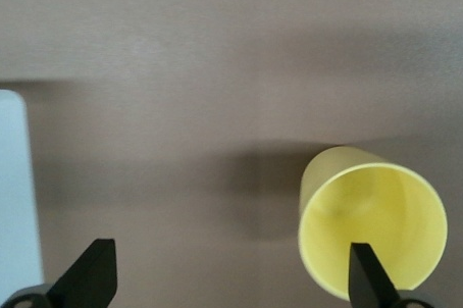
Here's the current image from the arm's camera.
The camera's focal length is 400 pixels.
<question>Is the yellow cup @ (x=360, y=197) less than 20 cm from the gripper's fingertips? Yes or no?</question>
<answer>Yes</answer>
